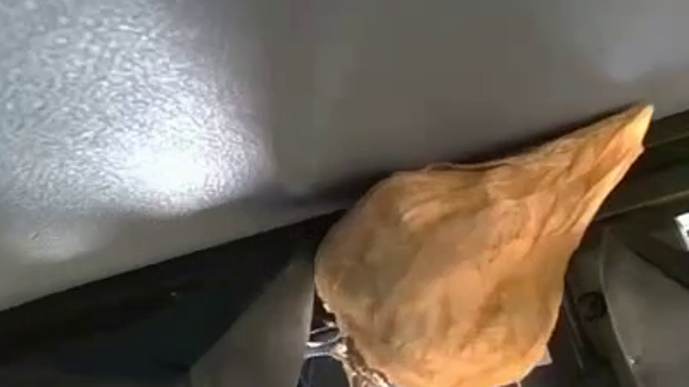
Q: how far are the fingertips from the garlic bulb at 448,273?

Roughly 12 mm.

